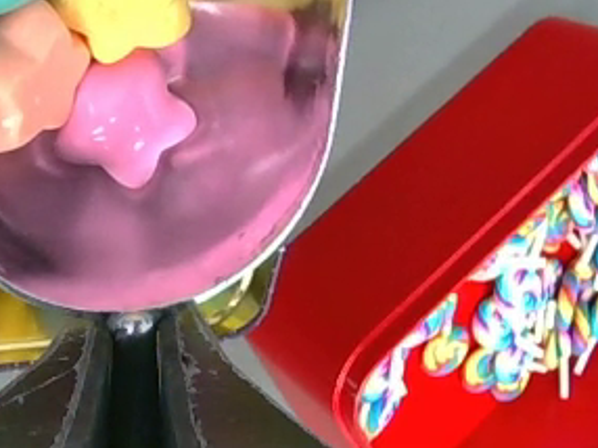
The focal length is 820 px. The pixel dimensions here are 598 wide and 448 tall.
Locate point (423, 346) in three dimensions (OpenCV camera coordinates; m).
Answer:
(0.053, 0.053, 0.372)

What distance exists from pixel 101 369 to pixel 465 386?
0.325 meters

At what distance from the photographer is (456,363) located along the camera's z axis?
1.270 ft

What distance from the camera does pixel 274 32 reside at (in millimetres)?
122

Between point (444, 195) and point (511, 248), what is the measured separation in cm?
8.3

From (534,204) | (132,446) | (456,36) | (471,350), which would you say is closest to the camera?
(132,446)

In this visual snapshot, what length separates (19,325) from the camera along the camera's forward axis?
197 millimetres

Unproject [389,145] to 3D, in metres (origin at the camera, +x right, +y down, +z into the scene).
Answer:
(0.033, -0.029, 0.314)

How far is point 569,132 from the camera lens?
0.293 metres

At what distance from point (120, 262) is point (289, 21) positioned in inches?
1.73

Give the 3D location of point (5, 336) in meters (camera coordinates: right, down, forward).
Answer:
(-0.072, 0.028, 0.193)

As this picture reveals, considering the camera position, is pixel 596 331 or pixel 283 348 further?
pixel 596 331

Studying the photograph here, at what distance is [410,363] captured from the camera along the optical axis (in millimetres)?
372

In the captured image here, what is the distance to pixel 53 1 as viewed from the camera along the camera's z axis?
0.386 ft

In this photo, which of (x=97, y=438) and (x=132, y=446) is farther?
(x=132, y=446)

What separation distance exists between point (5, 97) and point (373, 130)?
205 millimetres

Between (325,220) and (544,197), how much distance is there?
0.241 ft

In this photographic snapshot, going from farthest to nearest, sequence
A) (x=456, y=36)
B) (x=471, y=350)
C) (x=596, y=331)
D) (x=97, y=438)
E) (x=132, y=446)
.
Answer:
(x=596, y=331), (x=471, y=350), (x=456, y=36), (x=132, y=446), (x=97, y=438)

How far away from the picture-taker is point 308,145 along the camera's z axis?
124mm

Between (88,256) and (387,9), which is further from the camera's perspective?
(387,9)

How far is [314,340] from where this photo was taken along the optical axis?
27.3 centimetres

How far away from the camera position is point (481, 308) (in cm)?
38.6

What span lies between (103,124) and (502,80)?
22.9cm
